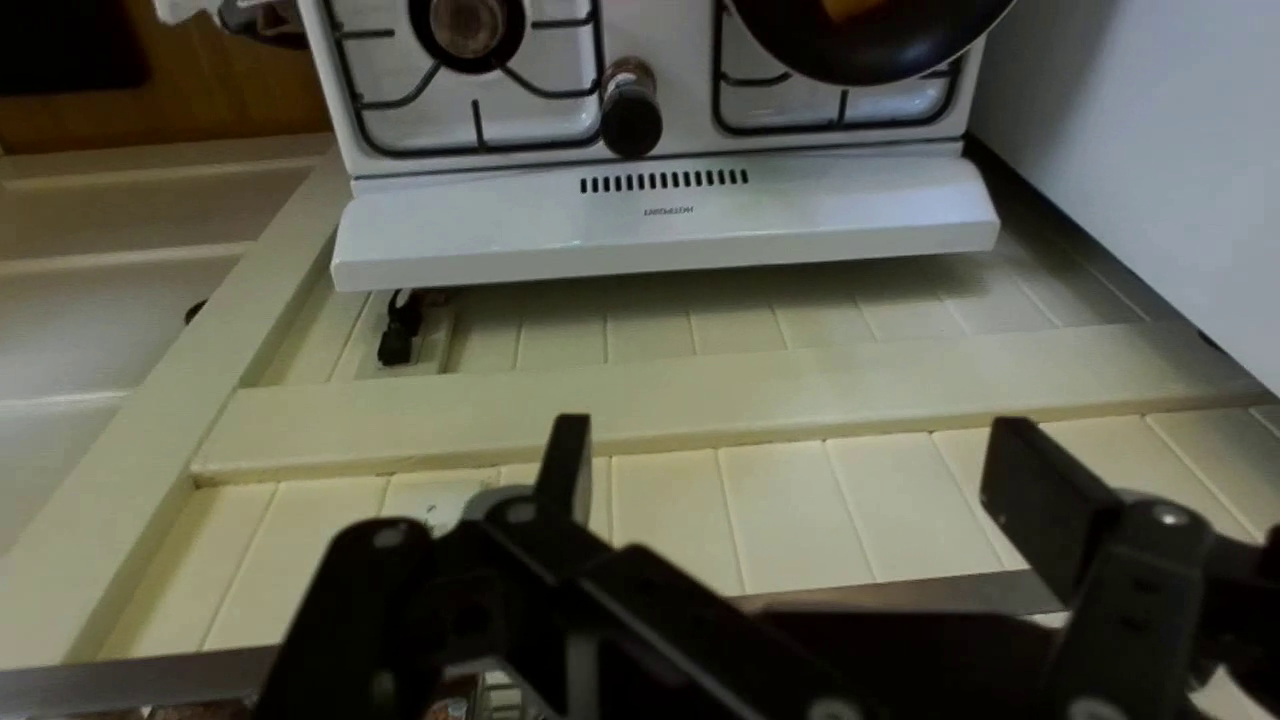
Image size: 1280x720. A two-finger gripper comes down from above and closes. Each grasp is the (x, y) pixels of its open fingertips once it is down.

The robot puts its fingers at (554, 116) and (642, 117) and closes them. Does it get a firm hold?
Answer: No

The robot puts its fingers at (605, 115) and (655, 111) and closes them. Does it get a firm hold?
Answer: No

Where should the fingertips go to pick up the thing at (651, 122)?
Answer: [[588, 117], [672, 113]]

